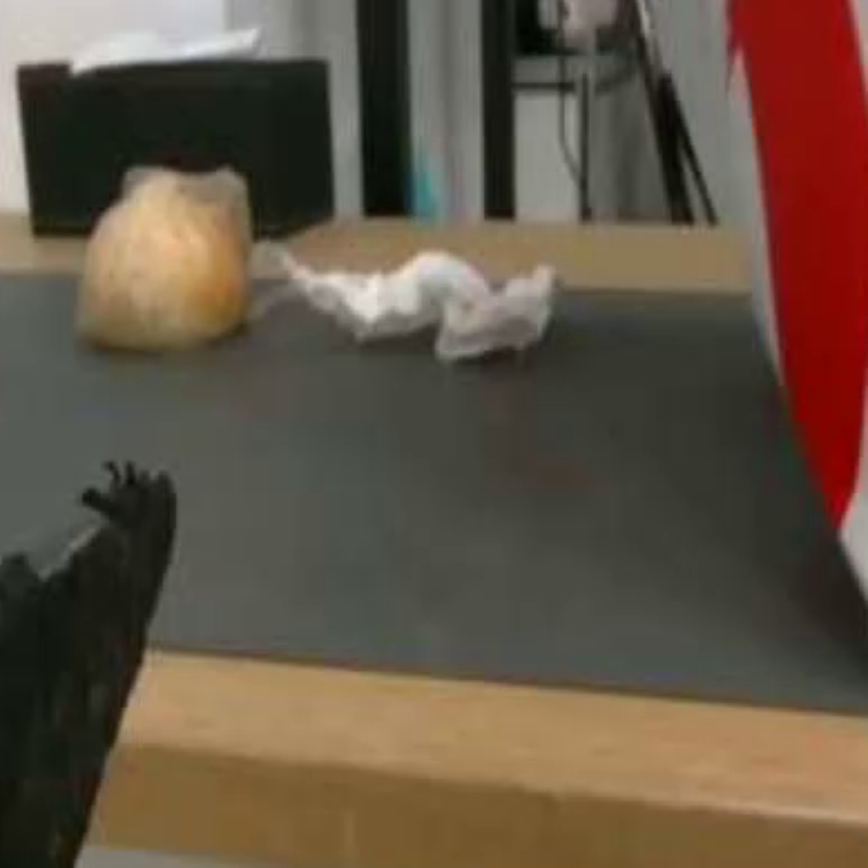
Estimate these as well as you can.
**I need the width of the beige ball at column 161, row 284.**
0.073 metres.

